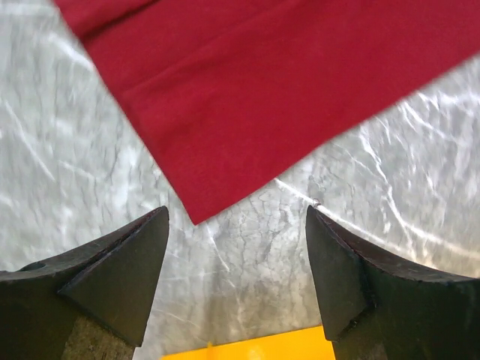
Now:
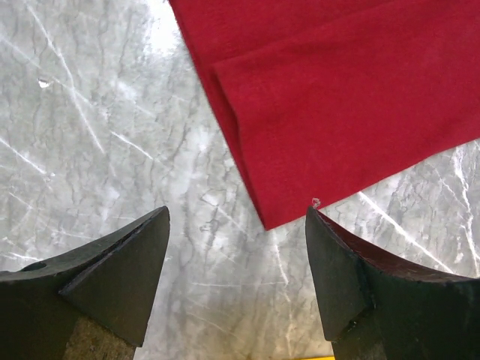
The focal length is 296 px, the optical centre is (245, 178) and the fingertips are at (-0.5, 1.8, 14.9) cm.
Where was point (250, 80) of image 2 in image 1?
[156, 101]
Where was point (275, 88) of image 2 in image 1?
[178, 104]
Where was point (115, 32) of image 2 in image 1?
[47, 82]
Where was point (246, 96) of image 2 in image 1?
[153, 115]
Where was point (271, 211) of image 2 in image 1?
[195, 208]
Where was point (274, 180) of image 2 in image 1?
[194, 182]
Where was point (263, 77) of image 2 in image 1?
[166, 97]
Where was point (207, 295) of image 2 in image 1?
[160, 288]
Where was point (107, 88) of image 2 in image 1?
[48, 126]
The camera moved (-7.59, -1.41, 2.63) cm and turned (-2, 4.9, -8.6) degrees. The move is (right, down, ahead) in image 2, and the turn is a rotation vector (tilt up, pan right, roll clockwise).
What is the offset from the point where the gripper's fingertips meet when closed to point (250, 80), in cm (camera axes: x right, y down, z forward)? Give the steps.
Same point in image 1: (156, 101)
Lens distortion: small
With the camera's turn undone = (156, 101) rotated by (2, -4.9, 8.6) degrees = (141, 73)
Disparity in x = 141 − 250 = -109 px
Pixels from centre = 141 − 245 = -104 px
Depth = (focal length × move right − pixels from centre × move ahead) / disparity = (296 × (-7.59) − (-104) × 2.63) / (-109) = (-2246.64 − (-273.52)) / (-109) = -1973.12 / (-109) = 18.1 cm
Right of the camera = (x − centre x) × depth / focal length = (250 − 245) × 18.1 / 296 = 0.3 cm
Down from the camera = (y − centre y) × depth / focal length = (80 − 178) × 18.1 / 296 = -6.0 cm
From the fingertips = (right, down, depth) − fingertips = (0.3, -6.0, 18.1) − (-0.5, 1.8, 14.9) = (0.8, -7.8, 3.2) cm
Would closing now pinch that exact spot? no
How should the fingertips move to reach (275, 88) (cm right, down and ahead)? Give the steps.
Same point in image 1: (178, 104)
Lens distortion: small
With the camera's turn undone = (178, 104) rotated by (2, -4.9, 8.6) degrees = (163, 80)
Disparity in x = 163 − 275 = -112 px
Pixels from centre = 163 − 245 = -82 px
Depth = (focal length × move right − pixels from centre × move ahead) / disparity = (296 × (-7.59) − (-82) × 2.63) / (-112) = (-2246.64 − (-215.66)) / (-112) = -2030.98 / (-112) = 18.1 cm
Right of the camera = (x − centre x) × depth / focal length = (275 − 245) × 18.1 / 296 = 1.8 cm
Down from the camera = (y − centre y) × depth / focal length = (88 − 178) × 18.1 / 296 = -5.5 cm
From the fingertips = (right, down, depth) − fingertips = (1.8, -5.5, 18.1) − (-0.5, 1.8, 14.9) = (2.3, -7.3, 3.2) cm
Would closing now pinch that exact spot? no
